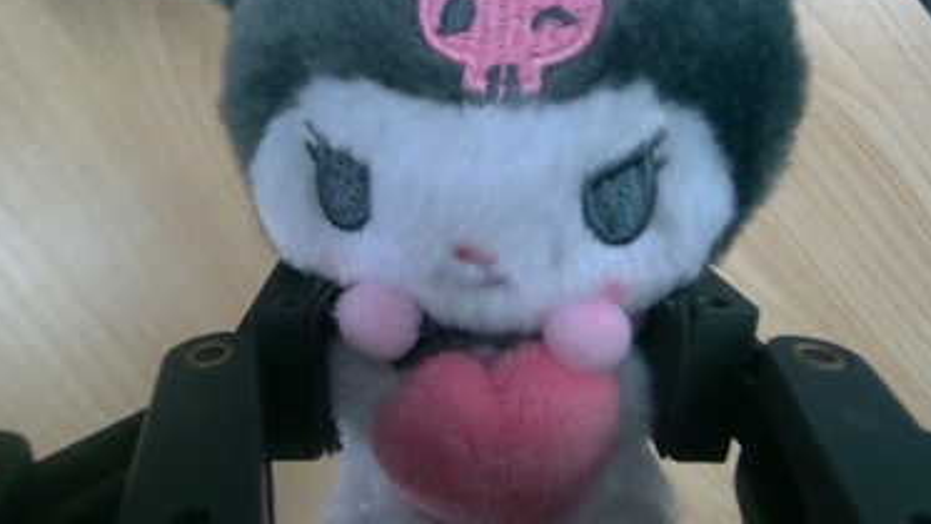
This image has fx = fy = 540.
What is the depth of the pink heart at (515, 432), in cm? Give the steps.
Actual size ≈ 3.3 cm
Edge pixels: (373, 432), (617, 432)
Size in the image = 617 - 373 = 244 px
Distance = focal length × actual size / size in the image = 540 × 3.3 / 244 = 7.3 cm
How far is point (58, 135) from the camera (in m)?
0.223
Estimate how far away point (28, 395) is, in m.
0.223
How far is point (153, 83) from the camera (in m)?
0.224
